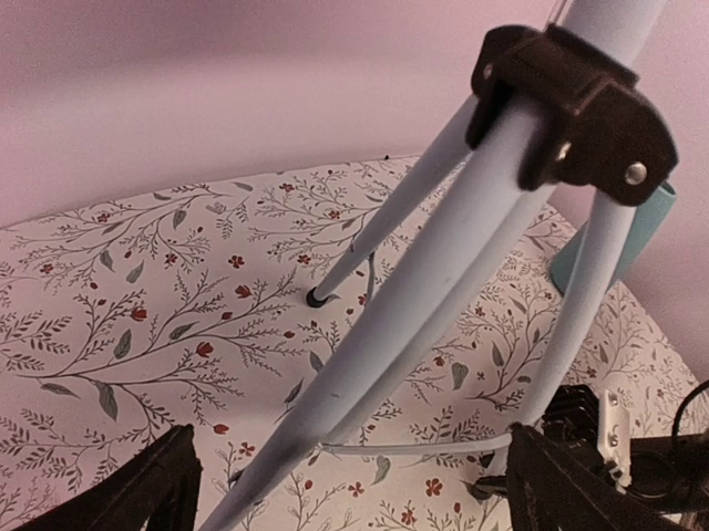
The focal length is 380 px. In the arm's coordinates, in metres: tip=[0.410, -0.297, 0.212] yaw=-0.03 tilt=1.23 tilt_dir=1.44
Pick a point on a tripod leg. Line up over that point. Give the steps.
Tripod leg: at (483, 194)
Going straight down, the gripper lands at: (278, 513)
Gap right in the image ≈ 0.007 m
Gap up in the image ≈ 0.028 m
Image right, in the arm's axes = (cos(yaw), sin(yaw)) = (cos(-0.03), sin(-0.03)) = (1.000, -0.030)
Image up, in the arm's axes = (-sin(yaw), cos(yaw)) = (0.030, 1.000)
Move = gap right * image right + gap up * image up = 0.007 * (1.000, -0.030) + 0.028 * (0.030, 1.000) = (0.008, 0.028) m
Goal = tip + move = (0.410, -0.297) + (0.008, 0.028) = (0.418, -0.269) m
Length of the move = sqrt(0.008^2 + 0.028^2) = 0.029 m
Lined up before the move (within 0.02 m)? 0.029 >= 0.02, so no
